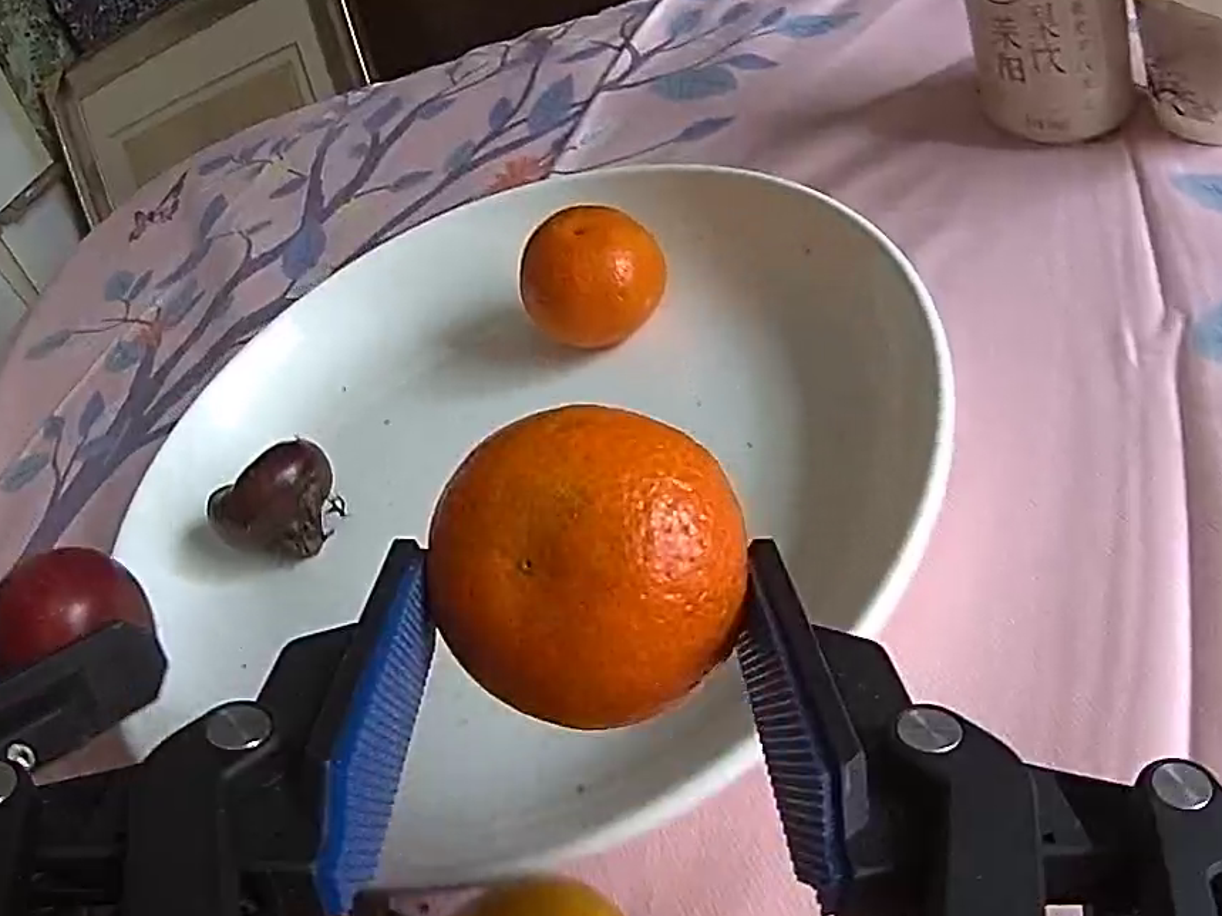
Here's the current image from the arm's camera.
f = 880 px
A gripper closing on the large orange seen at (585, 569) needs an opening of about 1.7 inches.
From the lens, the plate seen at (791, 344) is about 10.0 inches away.
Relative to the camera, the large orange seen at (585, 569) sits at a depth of 4.2 inches.
